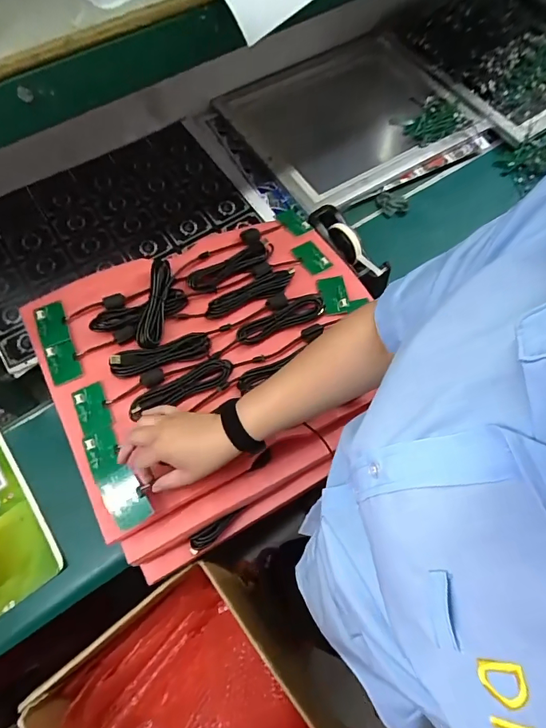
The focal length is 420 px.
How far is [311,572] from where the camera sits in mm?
549

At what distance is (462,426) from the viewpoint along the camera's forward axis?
24.8cm

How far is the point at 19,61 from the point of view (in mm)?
373

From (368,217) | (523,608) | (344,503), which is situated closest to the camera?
(523,608)

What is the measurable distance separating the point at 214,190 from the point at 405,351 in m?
0.751

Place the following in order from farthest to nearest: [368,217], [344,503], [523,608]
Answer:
[368,217] → [344,503] → [523,608]

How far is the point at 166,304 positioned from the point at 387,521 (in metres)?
0.502

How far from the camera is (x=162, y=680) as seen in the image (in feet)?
2.149

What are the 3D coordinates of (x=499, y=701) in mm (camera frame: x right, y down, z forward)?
(101, 151, 187)

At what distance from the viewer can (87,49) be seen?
1.312 feet

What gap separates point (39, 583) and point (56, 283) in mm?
531

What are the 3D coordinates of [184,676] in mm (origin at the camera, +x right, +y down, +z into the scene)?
(-142, 499, 666)

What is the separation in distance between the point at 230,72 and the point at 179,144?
19.7cm

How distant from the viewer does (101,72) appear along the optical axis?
43.0 cm

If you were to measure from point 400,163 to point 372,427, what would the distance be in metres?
0.858

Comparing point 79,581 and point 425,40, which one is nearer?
point 79,581

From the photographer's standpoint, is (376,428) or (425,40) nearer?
(376,428)

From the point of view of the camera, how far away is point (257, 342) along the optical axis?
64.7 cm

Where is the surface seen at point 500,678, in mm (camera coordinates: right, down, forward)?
(102, 142, 188)

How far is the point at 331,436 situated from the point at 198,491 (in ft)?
0.699

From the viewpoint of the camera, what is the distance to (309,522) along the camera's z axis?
24.86 inches

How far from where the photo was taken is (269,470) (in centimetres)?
60.1

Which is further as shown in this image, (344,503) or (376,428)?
(344,503)
